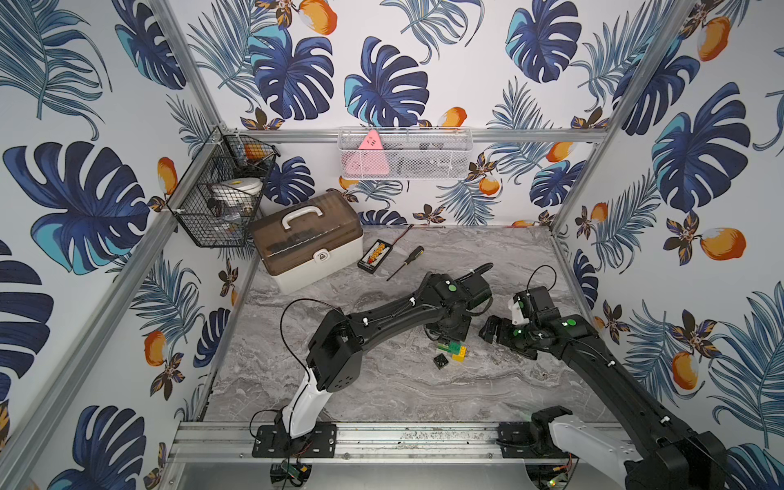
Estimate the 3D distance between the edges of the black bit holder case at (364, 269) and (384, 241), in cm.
13.7
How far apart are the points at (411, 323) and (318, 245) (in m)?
0.52
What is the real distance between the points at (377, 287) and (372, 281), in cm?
3.0
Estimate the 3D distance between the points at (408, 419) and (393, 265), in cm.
51.0
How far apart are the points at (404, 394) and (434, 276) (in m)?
0.40
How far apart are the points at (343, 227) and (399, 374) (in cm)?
47.8
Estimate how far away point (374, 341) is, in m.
0.50
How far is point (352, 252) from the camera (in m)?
1.00
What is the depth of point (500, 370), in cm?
87.5
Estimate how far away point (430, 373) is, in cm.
86.9
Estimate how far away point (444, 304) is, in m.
0.56
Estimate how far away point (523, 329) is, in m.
0.68
